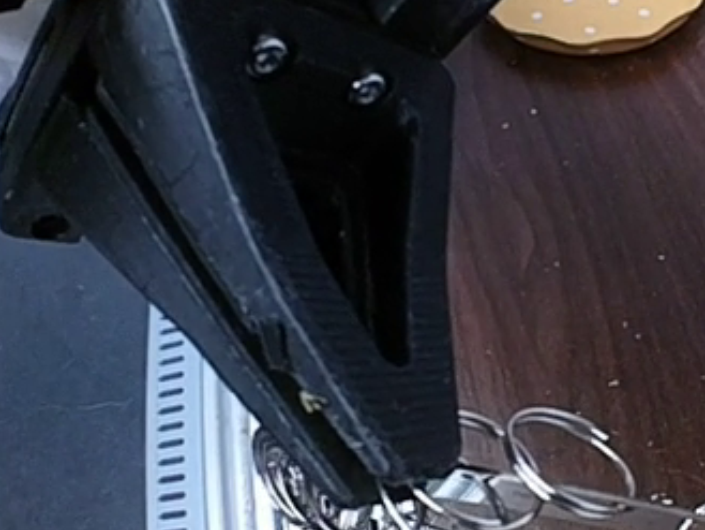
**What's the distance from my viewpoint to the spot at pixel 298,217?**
roughly 9.7 centimetres

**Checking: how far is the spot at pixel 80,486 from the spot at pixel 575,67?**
roughly 43.4 centimetres

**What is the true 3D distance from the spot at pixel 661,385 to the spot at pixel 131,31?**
roughly 33.5 centimetres

